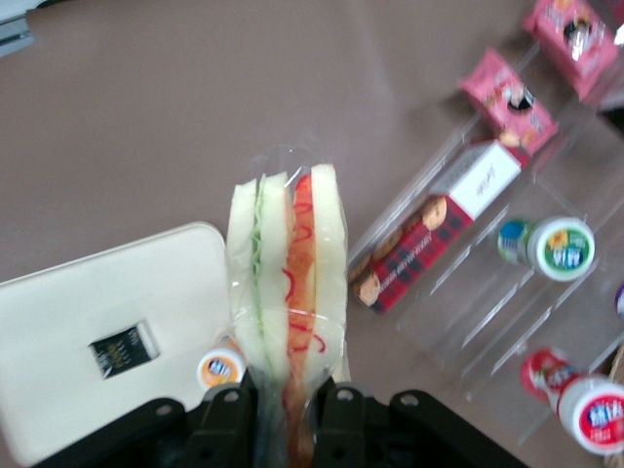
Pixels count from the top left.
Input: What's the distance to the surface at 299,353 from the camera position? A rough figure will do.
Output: I'd say 13 cm.
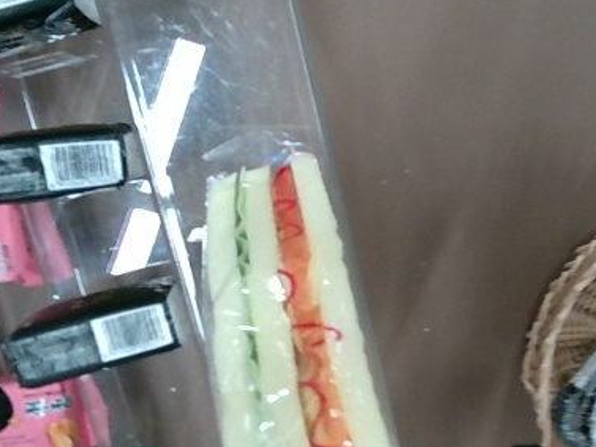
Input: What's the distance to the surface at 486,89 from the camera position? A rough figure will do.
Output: I'd say 40 cm.
